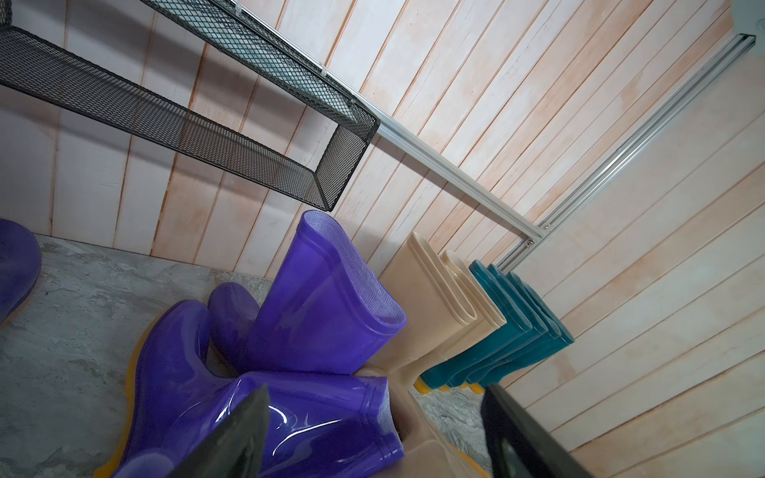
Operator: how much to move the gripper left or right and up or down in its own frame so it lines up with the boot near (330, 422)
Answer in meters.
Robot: To line the gripper up with the boot near (330, 422) in its own frame, it should move 0.043 m to the left and 0.169 m down.
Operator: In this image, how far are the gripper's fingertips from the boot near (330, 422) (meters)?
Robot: The gap from the gripper tips to the boot near (330, 422) is around 0.198 m.
